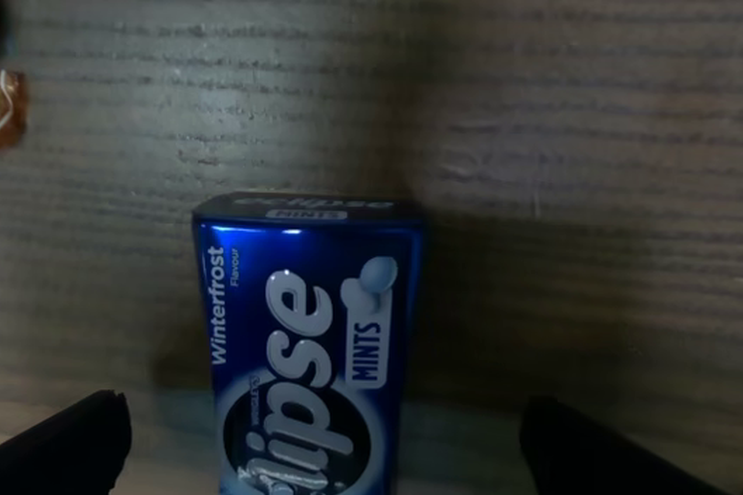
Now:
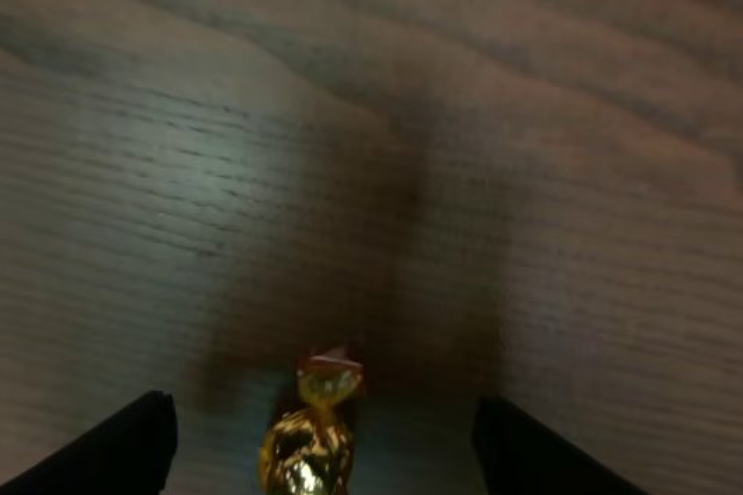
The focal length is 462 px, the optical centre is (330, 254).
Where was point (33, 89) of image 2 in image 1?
out of view
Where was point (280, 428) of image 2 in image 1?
moved
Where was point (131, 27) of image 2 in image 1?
out of view
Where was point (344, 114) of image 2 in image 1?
out of view
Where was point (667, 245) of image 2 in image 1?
out of view
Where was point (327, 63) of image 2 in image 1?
out of view
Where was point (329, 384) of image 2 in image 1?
moved
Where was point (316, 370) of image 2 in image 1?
moved
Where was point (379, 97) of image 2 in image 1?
out of view
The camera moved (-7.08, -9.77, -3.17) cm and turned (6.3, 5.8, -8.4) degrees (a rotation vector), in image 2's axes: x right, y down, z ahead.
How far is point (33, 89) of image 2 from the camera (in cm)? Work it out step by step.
Same point in image 1: out of view, so can't triangulate
Estimated depth ~ 10.0 cm
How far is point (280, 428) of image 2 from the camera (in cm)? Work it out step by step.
Same point in image 1: it moved, so can't triangulate
Estimated depth ~ 10.0 cm
